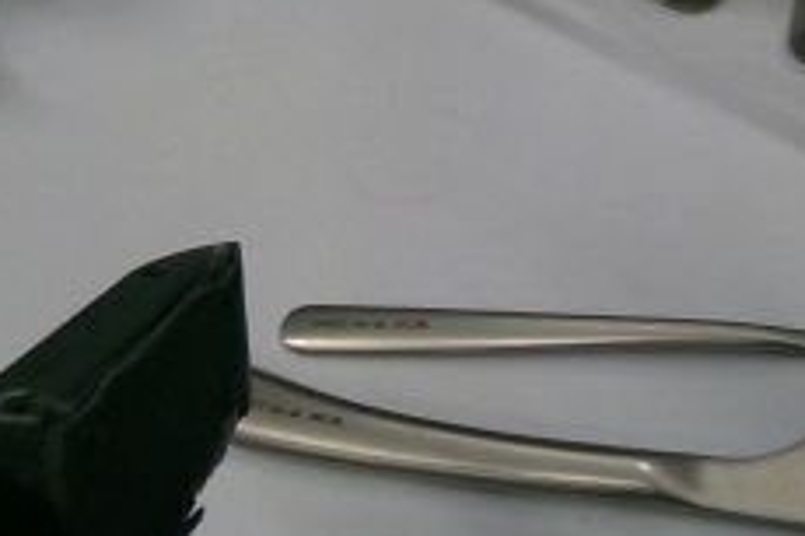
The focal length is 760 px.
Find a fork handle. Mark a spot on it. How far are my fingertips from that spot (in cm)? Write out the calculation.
Where the fingertips would meet: pixel (559, 265), depth ≈ 11.2 cm
Fork handle: pixel (327, 331), depth ≈ 18.4 cm
Ahead = object depth − fingertip depth = 18.4 − 11.2 = 7.2 cm
Right of the fingertips ≈ -5.0 cm
Down from the fingertips ≈ 2.0 cm
Total distance = √(ahead² + right² + down²) = √(7.2² + (-5.0)² + 2.0²) = 9.0 cm
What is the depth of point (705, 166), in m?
0.20
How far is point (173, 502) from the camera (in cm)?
7.0
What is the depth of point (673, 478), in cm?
14.7
